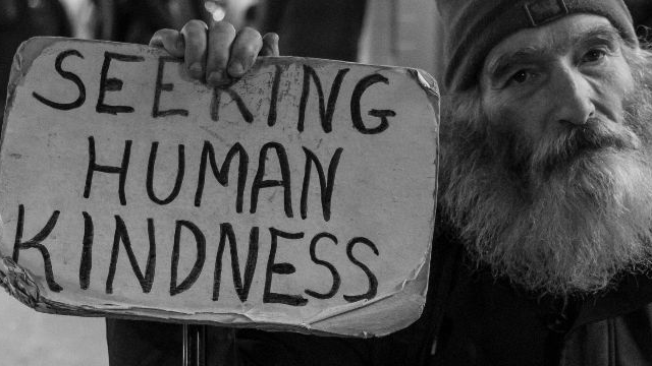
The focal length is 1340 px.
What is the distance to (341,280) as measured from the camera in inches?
53.2

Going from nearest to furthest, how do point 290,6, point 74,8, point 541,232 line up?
point 541,232 < point 290,6 < point 74,8

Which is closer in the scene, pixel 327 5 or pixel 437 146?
pixel 437 146

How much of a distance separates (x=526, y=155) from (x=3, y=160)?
2.14ft

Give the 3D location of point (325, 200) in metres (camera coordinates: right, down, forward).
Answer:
(0.00, 0.02, 1.38)

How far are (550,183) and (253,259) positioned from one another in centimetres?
45

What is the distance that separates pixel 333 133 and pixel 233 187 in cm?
12

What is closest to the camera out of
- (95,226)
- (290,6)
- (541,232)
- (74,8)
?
(95,226)

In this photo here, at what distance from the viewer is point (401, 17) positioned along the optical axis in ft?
39.7

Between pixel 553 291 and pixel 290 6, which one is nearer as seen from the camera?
pixel 553 291

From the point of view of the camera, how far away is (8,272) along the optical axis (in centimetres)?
134

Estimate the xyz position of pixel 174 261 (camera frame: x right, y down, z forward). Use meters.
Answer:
(-0.15, 0.08, 1.35)

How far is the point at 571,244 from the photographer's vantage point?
1.57 meters

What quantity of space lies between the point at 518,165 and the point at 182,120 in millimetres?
484

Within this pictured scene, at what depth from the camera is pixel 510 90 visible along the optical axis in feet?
5.53

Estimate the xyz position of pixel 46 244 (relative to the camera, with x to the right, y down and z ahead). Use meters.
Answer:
(-0.28, 0.06, 1.35)

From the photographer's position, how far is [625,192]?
1.60m

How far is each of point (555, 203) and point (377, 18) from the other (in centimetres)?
1117

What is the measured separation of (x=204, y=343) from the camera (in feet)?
4.60

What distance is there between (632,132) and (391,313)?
1.56 ft

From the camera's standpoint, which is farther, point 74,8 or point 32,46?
point 74,8

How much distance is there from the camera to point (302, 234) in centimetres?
136

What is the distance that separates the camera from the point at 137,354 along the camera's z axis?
4.94 feet
